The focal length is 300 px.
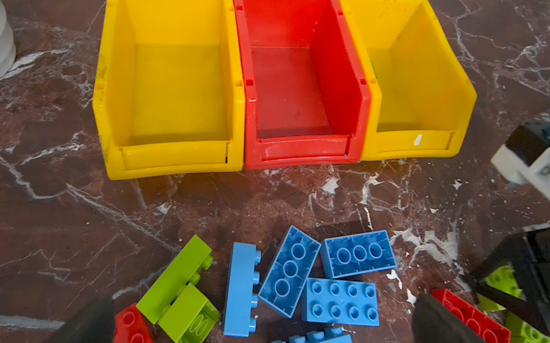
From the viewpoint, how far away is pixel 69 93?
30.8 centimetres

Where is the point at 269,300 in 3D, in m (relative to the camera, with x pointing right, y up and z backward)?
(-0.005, -0.101, -0.267)

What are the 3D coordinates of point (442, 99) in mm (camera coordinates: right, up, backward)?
(190, 78, -345)

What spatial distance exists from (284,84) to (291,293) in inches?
8.65

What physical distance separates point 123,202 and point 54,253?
0.065 metres

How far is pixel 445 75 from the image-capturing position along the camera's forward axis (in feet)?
1.107

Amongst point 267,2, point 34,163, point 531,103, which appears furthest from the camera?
point 531,103

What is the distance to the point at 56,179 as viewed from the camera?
277 mm

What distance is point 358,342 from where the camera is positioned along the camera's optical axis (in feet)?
0.928

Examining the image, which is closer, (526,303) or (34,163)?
(526,303)

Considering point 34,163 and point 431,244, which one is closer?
point 34,163

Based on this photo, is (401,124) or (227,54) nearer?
(227,54)

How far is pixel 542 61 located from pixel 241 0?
49.8 centimetres

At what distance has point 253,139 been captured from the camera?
27.5 centimetres

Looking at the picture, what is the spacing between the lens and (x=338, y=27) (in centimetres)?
31.7

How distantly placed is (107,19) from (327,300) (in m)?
0.304

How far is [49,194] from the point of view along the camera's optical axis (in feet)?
0.890

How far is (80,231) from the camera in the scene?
0.875ft

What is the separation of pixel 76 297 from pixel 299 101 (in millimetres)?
283

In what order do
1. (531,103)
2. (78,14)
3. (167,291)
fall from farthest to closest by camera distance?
1. (531,103)
2. (78,14)
3. (167,291)

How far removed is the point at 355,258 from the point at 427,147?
0.467 ft

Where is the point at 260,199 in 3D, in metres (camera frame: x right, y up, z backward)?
(-0.015, -0.025, -0.311)

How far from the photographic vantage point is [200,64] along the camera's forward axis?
351 mm
